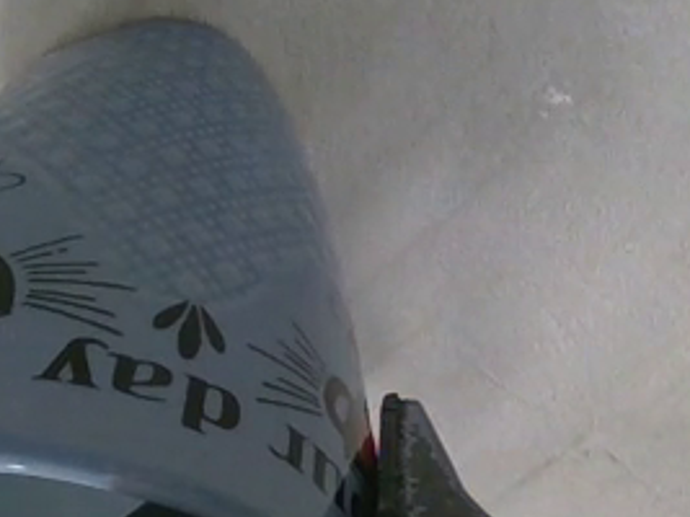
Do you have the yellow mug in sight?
nope
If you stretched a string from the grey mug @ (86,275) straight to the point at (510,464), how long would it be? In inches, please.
5
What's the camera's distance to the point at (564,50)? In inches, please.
6
